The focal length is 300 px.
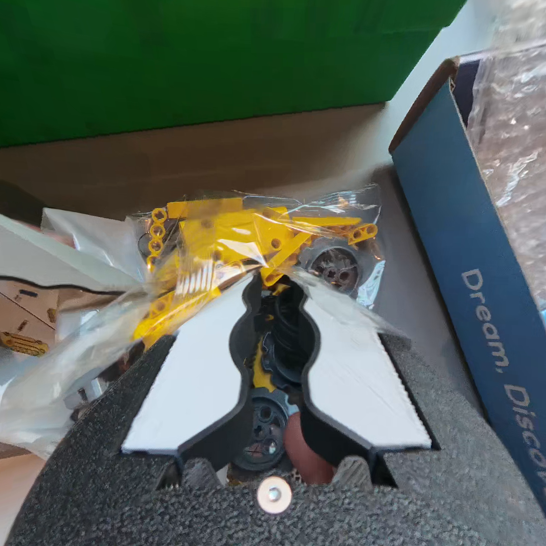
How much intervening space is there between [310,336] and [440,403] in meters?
0.04

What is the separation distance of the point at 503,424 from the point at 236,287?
0.15 metres

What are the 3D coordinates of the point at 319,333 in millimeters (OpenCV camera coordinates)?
(15, 20, 94)

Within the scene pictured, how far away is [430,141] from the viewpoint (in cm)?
15.2

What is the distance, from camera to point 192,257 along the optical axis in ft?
0.45

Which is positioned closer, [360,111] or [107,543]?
[107,543]

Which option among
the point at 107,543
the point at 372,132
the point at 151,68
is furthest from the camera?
the point at 372,132

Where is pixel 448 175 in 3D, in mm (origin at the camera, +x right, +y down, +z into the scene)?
(82, -44, 144)

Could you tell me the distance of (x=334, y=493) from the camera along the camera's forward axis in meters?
0.05

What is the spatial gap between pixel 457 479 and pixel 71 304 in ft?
0.51

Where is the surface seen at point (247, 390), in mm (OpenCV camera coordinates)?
(-6, 31, 74)

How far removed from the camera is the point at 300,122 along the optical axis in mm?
197

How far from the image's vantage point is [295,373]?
0.432ft

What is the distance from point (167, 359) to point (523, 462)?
0.18 m

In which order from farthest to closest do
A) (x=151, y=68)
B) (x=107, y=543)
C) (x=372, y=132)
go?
(x=372, y=132), (x=151, y=68), (x=107, y=543)

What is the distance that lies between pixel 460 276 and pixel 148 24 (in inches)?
6.88

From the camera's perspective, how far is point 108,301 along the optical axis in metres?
0.14

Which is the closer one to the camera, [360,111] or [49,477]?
[49,477]

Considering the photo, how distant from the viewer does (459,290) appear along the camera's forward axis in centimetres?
15.4

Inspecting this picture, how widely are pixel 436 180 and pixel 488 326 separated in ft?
0.25

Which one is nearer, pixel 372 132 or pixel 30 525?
pixel 30 525

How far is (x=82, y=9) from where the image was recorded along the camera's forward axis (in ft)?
0.39

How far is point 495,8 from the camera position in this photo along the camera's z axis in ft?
0.74
